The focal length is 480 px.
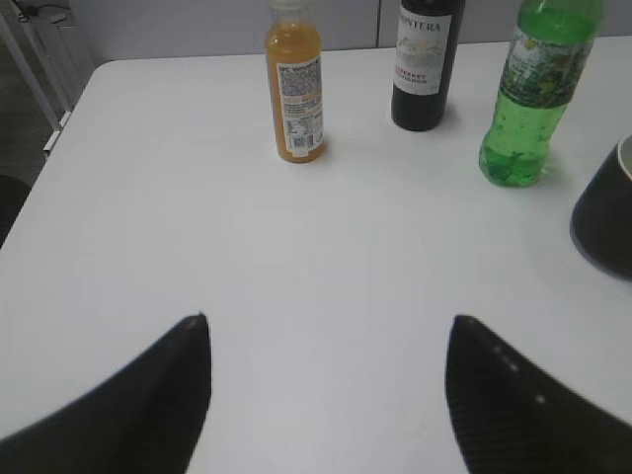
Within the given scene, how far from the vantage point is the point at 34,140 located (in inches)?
70.30

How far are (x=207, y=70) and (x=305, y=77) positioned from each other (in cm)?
26.1

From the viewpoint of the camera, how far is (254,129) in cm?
57.8

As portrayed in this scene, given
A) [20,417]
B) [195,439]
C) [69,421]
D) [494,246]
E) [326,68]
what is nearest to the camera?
[69,421]

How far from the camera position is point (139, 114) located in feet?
1.96

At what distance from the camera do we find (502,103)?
0.44 m

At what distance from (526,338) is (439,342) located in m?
0.07

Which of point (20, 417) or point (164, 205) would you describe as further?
point (164, 205)

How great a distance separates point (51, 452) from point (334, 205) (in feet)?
1.42

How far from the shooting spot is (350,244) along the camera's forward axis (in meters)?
0.46

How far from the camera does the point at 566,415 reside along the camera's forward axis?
0.08m

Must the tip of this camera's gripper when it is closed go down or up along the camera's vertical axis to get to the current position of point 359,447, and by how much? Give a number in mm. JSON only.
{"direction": "down", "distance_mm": 121}

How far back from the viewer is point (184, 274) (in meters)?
0.43

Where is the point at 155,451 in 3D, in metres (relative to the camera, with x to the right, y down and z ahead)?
(-0.029, 0.040, 0.086)

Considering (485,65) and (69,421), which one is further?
(485,65)

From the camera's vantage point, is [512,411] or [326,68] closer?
[512,411]

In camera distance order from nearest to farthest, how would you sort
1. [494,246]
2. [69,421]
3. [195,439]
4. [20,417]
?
[69,421]
[195,439]
[20,417]
[494,246]

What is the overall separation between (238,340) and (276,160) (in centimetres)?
22.3

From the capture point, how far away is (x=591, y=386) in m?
0.36

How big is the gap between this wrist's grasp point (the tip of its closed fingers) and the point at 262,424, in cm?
25.1

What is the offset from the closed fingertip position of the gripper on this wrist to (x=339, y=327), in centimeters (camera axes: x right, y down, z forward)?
(1.4, 5.2, 27.5)

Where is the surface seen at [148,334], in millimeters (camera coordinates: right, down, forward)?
(-137, 89, 391)

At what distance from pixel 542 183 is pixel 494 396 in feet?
1.54

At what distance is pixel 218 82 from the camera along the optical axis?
64.7 centimetres

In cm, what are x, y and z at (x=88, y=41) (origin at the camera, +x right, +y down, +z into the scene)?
(-31.6, -24.9, 67.0)

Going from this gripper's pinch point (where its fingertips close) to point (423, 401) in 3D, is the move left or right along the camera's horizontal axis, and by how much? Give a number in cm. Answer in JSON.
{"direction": "right", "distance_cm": 7.3}

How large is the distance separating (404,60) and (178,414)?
0.47 metres
